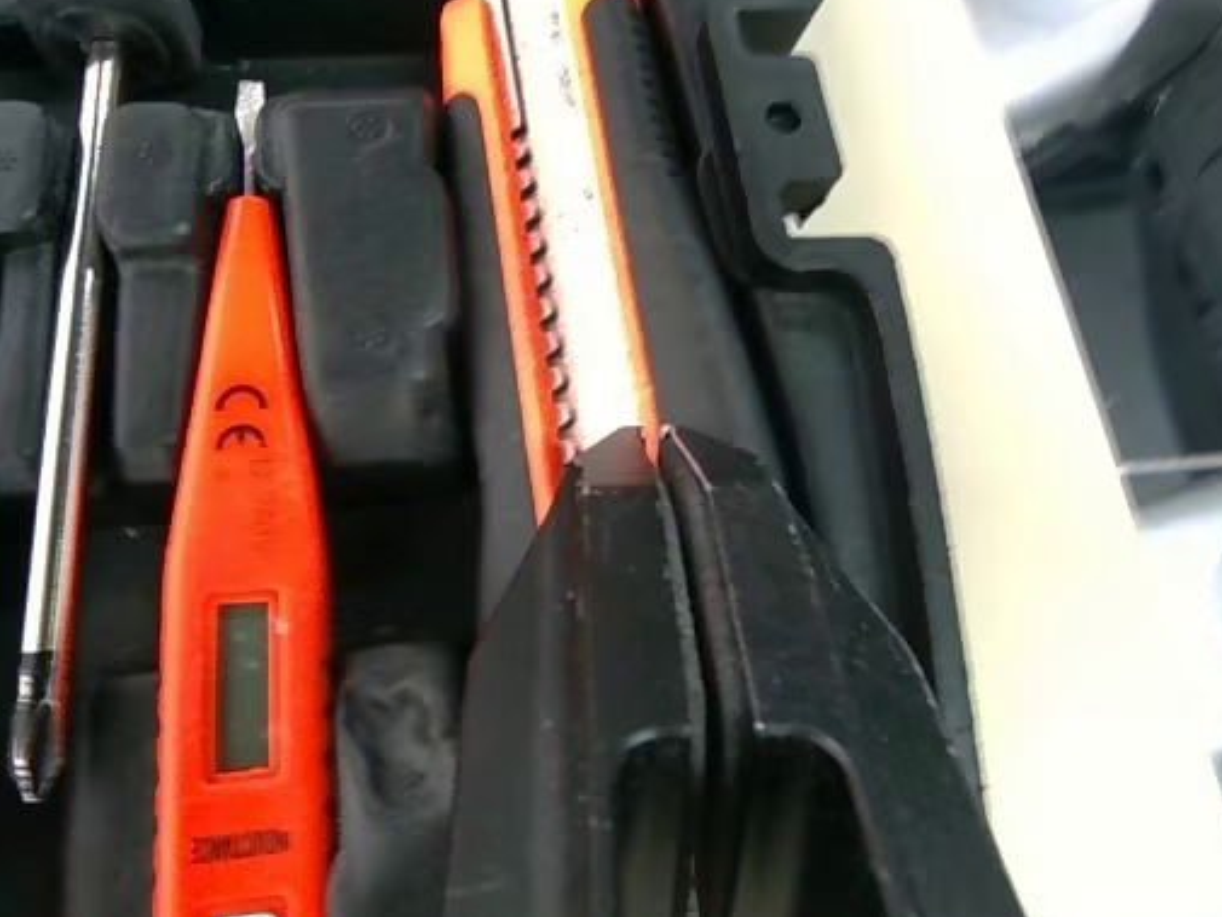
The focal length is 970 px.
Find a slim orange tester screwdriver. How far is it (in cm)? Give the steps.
Location: (240, 627)
Endpoints: (169, 534), (321, 539)
Size in the image = √((321 − 169)² + (539 − 534)²) = 152 px
Physical size ≈ 1.6 cm
Distance from the camera = focal length × physical size ÷ size in the image = 970 × 1.6 ÷ 152 = 10.2 cm
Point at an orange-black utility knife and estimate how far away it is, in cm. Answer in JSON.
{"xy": [572, 194], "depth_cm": 12.4}
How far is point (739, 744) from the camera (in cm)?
6.0
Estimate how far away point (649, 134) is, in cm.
12.4
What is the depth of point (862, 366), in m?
0.115
